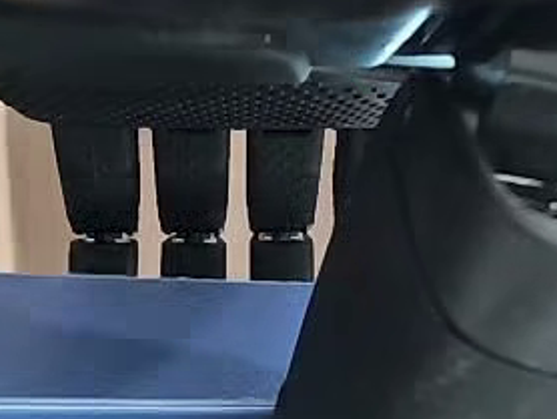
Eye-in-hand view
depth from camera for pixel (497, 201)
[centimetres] 5.6
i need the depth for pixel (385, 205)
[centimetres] 6.5
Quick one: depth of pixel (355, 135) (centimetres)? 11.5
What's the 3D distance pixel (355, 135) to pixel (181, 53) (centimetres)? 5.7
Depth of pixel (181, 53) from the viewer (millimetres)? 64
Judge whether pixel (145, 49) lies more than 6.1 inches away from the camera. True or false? False.
